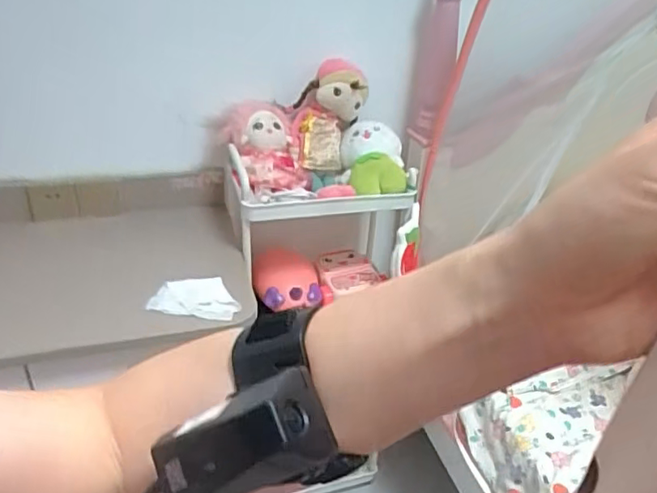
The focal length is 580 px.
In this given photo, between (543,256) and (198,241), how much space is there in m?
1.09

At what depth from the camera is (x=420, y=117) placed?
125.0cm

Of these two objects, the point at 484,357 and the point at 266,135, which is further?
the point at 266,135

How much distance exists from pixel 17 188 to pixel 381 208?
724mm

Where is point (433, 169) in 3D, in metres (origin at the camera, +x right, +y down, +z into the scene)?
(0.234, -0.170, 1.275)

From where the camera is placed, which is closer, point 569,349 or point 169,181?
point 569,349

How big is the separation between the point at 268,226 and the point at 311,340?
0.89 meters

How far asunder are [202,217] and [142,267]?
0.550ft

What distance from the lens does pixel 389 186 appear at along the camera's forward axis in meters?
1.14

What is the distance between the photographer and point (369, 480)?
62.99 inches

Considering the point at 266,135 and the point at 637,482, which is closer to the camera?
the point at 637,482

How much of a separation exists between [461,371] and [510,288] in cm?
4.1

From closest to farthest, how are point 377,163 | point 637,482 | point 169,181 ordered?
point 637,482 < point 377,163 < point 169,181

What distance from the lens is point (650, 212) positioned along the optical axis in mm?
164

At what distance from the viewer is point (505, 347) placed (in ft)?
0.67

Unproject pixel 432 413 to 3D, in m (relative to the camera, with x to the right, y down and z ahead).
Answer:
(0.041, 0.066, 0.227)

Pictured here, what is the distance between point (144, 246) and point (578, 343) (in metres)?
1.12

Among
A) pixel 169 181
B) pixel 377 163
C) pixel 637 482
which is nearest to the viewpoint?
pixel 637 482

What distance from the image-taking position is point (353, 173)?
3.734 feet

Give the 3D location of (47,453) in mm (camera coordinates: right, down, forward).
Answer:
(-110, 81, 235)

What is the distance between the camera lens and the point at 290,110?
1.17m

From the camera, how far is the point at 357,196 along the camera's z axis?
109.8 cm

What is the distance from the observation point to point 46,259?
4.081 feet
